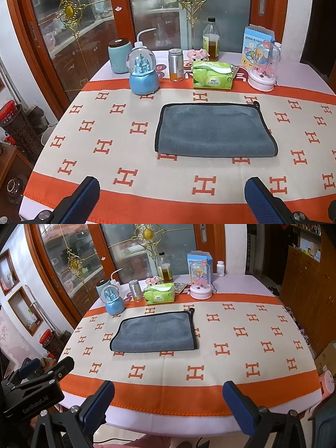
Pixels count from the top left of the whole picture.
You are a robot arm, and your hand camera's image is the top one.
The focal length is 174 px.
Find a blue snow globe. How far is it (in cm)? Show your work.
Location: (143, 73)
Edges: (129, 72), (155, 69)
Apparent size = √((155 - 129)² + (72 - 69)²) = 26 px
Real size ≈ 8.4 cm
Depth = focal length · real size / apparent size = 174 · 8.4 / 26 = 56.2 cm
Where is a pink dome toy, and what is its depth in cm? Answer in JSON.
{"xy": [263, 71], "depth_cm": 52.9}
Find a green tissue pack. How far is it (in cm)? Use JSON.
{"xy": [212, 78], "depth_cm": 54.0}
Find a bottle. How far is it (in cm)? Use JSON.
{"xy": [211, 39], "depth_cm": 65.2}
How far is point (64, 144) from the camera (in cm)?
45.3
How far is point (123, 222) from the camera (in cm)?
30.2
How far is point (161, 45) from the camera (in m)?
0.89
